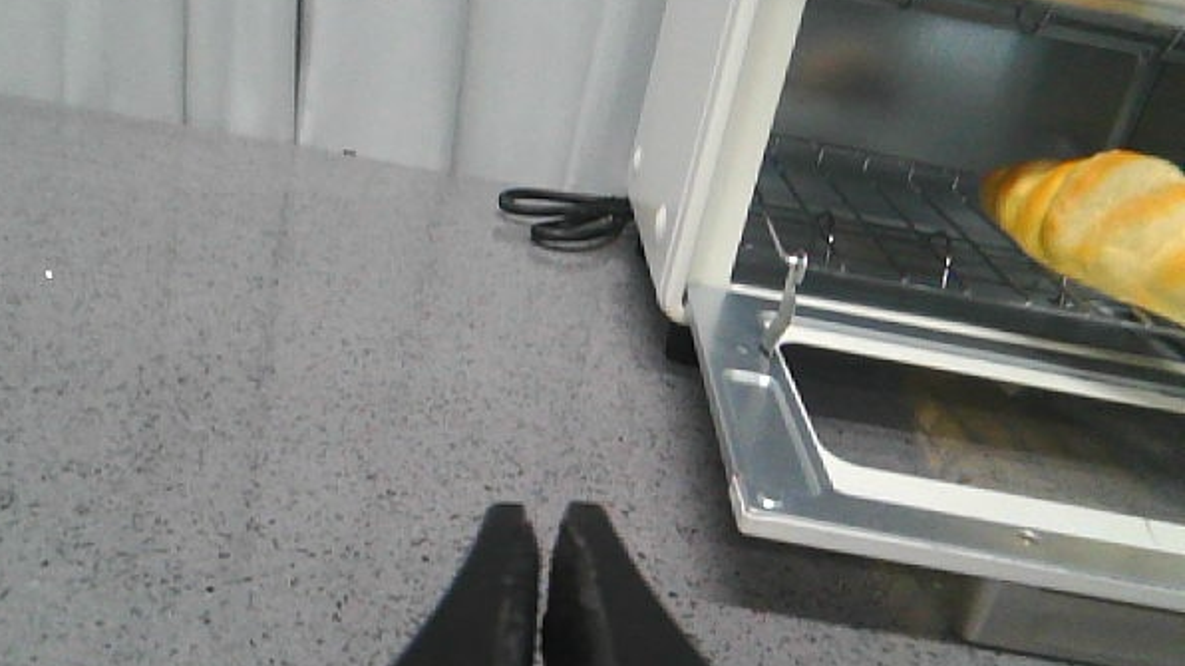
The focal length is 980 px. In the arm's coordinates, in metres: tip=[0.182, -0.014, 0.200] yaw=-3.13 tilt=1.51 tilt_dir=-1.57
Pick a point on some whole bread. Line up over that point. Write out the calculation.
Whole bread: at (1098, 217)
Spot straight below the gripper: below the image
Gap right in the image ≈ 0.220 m
Gap up in the image ≈ 0.264 m
Image right, in the arm's axes = (cos(yaw), sin(yaw)) = (cos(-3.13), sin(-3.13)) = (-1.000, -0.012)
Image up, in the arm's axes = (-sin(yaw), cos(yaw)) = (0.012, -1.000)
Move = gap right · image right + gap up · image up = 0.220 · (-1.000, -0.012) + 0.264 · (0.012, -1.000) = (-0.217, -0.267) m
Target = tip + move = (0.182, -0.014) + (-0.217, -0.267) = (-0.035, -0.281) m
Length of the move = √((-0.217)² + (-0.267)²) = 0.344 m
Lined up before moving (within 0.02 m)? 0.344 ≥ 0.02, so no
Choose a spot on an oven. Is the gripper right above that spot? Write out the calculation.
Oven: at (949, 366)
Spot straight below the gripper: below the image
Gap right in the image ≈ 0.177 m
Gap up in the image ≈ 0.245 m
Image right, in the arm's axes = (cos(yaw), sin(yaw)) = (cos(-3.13), sin(-3.13)) = (-1.000, -0.012)
Image up, in the arm's axes = (-sin(yaw), cos(yaw)) = (0.012, -1.000)
Move = gap right · image right + gap up · image up = 0.177 · (-1.000, -0.012) + 0.245 · (0.012, -1.000) = (-0.174, -0.247) m
Target = tip + move = (0.182, -0.014) + (-0.174, -0.247) = (0.008, -0.261) m
Length of the move = √((-0.174)² + (-0.247)²) = 0.302 m
Lined up (within 0.02 m)? 0.302 ≥ 0.02, so no
